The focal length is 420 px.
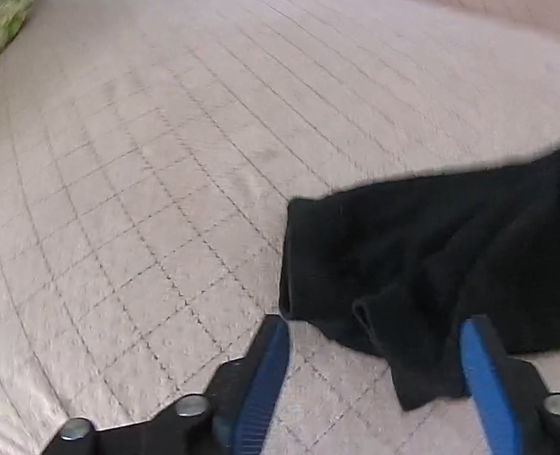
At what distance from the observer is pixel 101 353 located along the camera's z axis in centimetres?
21.7

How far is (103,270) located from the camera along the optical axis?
249 mm

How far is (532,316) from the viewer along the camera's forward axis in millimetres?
227

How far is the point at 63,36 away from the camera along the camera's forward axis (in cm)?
42.8

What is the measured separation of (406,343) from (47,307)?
0.22 metres

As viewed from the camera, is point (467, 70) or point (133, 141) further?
point (467, 70)

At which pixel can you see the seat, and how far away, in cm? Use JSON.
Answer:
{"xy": [109, 181], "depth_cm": 29.5}

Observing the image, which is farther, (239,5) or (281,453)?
(239,5)

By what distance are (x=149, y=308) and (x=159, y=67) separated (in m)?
0.26

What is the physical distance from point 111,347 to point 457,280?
21.1cm

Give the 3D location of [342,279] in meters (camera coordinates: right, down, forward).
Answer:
(0.035, 0.030, 0.235)

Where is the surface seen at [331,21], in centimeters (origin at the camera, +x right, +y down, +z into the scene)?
(5.5, -25.9, 47.7)

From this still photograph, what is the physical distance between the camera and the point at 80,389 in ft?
0.67

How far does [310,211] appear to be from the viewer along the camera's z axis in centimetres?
26.0

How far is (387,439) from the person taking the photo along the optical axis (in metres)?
0.20

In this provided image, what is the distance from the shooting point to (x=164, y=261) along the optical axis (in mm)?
256

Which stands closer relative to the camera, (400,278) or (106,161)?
(400,278)

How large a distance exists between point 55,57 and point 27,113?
0.10 meters

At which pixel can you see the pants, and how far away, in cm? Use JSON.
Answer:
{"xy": [514, 248], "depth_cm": 23.9}
